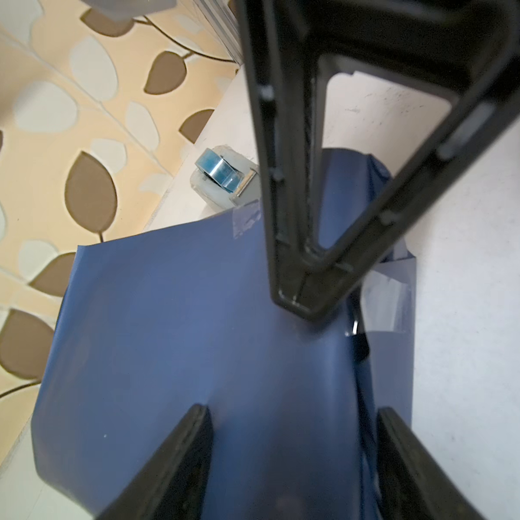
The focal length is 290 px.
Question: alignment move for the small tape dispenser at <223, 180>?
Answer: Left by 6.8 cm, then up by 2.5 cm

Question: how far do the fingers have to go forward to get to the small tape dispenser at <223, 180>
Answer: Approx. 21.5 cm

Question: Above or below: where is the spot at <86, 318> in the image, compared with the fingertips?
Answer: Above

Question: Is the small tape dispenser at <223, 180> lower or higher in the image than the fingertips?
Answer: Higher

